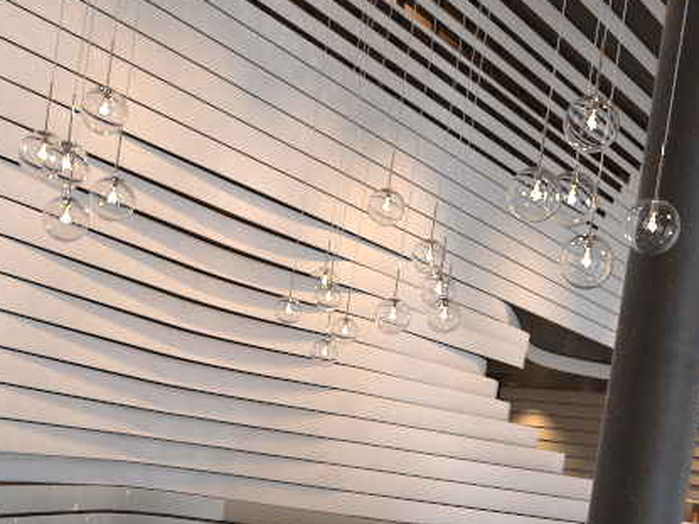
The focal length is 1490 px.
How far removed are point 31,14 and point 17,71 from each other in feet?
0.96

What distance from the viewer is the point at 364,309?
1091cm

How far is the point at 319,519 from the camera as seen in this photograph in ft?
34.9

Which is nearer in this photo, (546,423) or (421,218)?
(421,218)

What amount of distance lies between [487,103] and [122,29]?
4800mm

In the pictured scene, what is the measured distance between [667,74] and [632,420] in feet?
4.42

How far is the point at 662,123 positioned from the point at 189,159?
12.0ft

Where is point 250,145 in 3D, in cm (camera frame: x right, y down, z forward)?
(-60, -69, 943)

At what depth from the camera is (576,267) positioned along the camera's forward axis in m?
4.59

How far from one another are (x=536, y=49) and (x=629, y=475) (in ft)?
26.8

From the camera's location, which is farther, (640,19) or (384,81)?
(640,19)

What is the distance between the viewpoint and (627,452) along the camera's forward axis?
225 inches

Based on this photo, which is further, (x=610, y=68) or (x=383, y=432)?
(x=610, y=68)

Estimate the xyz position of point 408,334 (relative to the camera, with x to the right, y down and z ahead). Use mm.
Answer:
(453, 554, 11494)

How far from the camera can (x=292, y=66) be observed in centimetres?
980

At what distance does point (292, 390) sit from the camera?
10.6 m

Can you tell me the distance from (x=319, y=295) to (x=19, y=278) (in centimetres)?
189

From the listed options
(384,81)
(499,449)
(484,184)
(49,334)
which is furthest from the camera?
(484,184)

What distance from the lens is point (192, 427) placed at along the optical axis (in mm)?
10264

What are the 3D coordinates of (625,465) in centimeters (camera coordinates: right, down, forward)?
(107, 78, 570)

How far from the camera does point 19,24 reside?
299 inches

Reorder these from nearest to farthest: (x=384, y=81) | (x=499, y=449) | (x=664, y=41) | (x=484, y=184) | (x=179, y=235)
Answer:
(x=664, y=41) → (x=179, y=235) → (x=384, y=81) → (x=499, y=449) → (x=484, y=184)

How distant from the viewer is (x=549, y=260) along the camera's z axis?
550 inches
